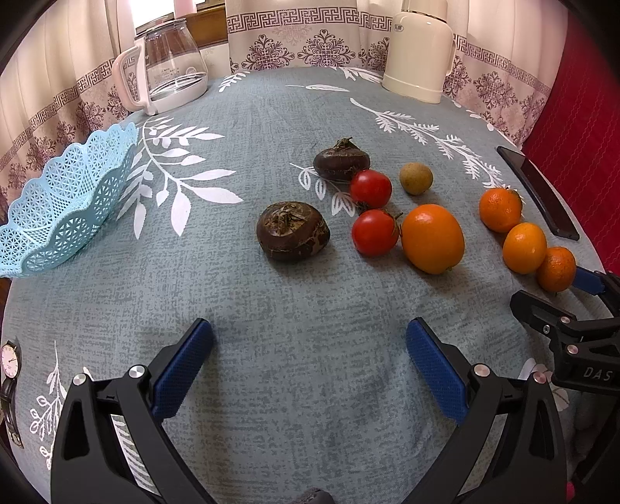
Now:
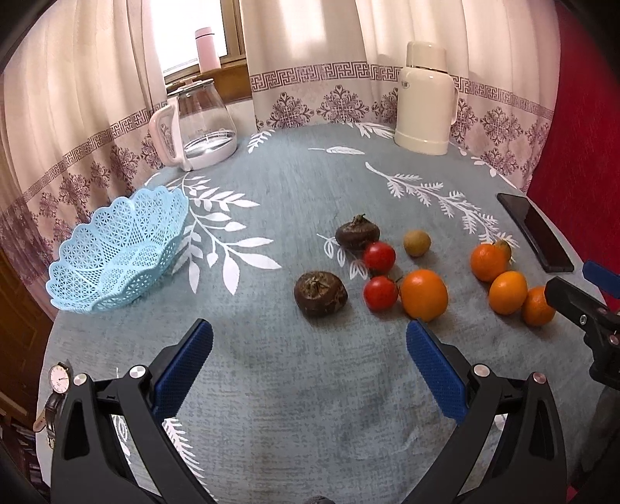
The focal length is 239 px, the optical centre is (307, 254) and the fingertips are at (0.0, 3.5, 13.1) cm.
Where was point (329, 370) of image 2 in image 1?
[306, 342]
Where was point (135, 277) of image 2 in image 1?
[63, 222]
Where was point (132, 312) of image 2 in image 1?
[72, 270]
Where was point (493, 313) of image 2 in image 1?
[509, 272]
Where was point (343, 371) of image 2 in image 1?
[325, 344]
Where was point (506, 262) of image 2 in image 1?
[519, 213]
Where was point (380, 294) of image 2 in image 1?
[375, 233]
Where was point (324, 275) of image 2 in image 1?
[297, 205]
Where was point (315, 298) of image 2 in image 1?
[285, 234]
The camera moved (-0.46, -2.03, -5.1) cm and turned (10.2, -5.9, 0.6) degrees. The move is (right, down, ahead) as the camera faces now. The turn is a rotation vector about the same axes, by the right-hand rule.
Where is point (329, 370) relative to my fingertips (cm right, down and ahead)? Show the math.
In image 1: (306, 342)
Lens distortion: too large to triangulate
Depth by eye ≈ 14.8 cm
Right of the camera ≈ 1.5 cm
Down from the camera ≈ 7.9 cm
Offset = (right, down, depth) - fingertips = (1.5, 7.9, 14.8) - (0.0, 3.5, 13.1) = (1.5, 4.4, 1.7) cm
Between the fingers? no
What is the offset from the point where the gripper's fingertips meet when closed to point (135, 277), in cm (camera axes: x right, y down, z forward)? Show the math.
In image 1: (63, 222)
Lens distortion: too large to triangulate
Depth by eye ≈ 15.7 cm
Right of the camera ≈ -14.0 cm
Down from the camera ≈ 1.9 cm
Offset = (right, down, depth) - fingertips = (-14.0, 1.9, 15.7) - (0.0, 3.5, 13.1) = (-14.0, -1.6, 2.6) cm
Between the fingers? no
